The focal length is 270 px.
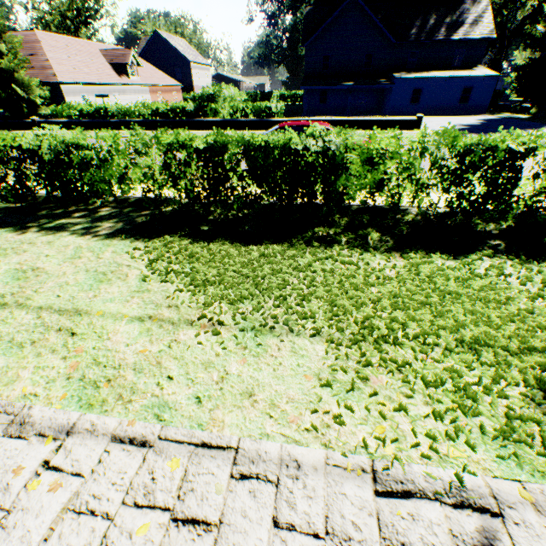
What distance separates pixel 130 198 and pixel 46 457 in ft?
22.4

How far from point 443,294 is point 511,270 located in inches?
65.7

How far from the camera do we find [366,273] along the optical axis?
447cm

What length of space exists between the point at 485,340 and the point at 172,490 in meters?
3.58

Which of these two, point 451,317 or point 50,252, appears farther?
point 50,252

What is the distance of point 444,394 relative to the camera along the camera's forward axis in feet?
8.98

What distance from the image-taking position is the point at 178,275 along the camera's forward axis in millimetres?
4582

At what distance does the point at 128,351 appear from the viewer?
3.28m

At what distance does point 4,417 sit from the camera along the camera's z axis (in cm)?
262

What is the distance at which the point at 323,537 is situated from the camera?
1.88 metres

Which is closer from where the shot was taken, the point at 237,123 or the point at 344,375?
the point at 344,375

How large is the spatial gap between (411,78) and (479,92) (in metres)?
7.24

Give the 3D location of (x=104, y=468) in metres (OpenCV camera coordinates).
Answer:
(-1.39, 1.61, 2.25)

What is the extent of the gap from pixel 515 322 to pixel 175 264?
5.13 m

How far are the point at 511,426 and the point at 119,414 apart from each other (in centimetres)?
362

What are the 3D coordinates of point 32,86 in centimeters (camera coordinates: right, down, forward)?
(-2047, -1589, 2327)

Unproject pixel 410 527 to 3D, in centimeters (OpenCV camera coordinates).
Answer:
(97, 179, 192)

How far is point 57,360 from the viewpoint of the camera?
3182 mm

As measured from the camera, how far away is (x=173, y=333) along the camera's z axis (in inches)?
138

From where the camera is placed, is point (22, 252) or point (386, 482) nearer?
point (386, 482)

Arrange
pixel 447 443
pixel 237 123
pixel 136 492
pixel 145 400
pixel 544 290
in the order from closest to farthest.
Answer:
pixel 136 492 → pixel 447 443 → pixel 145 400 → pixel 544 290 → pixel 237 123

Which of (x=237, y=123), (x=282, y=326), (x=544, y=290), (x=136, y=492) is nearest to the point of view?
(x=136, y=492)

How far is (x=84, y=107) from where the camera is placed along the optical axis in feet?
72.4
